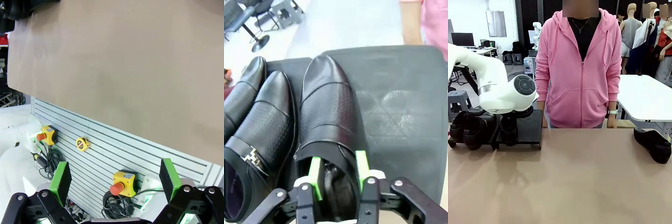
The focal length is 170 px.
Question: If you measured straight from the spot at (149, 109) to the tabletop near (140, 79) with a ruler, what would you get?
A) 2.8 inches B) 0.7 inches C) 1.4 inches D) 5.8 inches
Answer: A

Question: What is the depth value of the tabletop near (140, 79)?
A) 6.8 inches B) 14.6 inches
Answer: B

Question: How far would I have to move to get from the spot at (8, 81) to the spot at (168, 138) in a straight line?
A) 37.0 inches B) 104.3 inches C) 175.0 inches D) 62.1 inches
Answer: A

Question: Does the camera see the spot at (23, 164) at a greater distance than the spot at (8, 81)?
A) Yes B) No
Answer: A

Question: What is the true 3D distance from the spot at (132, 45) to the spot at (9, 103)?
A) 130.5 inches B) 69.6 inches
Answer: A

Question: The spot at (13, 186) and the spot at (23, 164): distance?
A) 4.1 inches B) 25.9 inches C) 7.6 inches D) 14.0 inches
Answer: D

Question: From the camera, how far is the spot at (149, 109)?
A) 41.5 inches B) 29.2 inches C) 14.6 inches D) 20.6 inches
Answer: C

